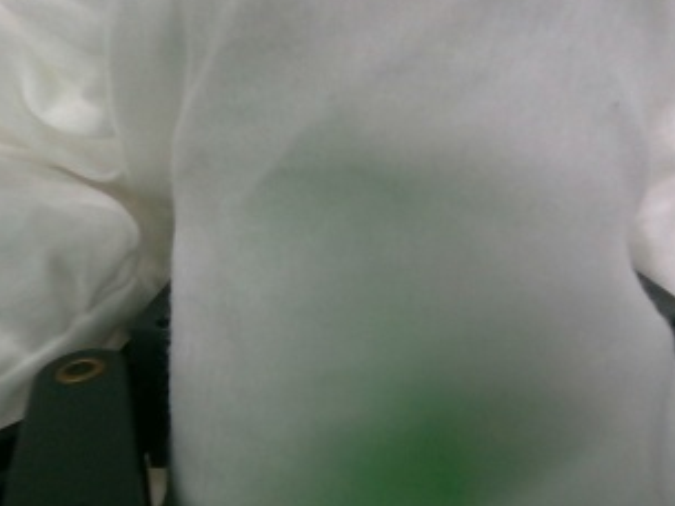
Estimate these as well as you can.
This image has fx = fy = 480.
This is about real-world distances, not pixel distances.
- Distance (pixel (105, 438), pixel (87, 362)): 2 centimeters
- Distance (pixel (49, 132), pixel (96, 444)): 8 centimeters
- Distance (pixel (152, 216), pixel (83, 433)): 6 centimeters
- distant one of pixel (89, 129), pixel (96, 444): Pixel (89, 129)
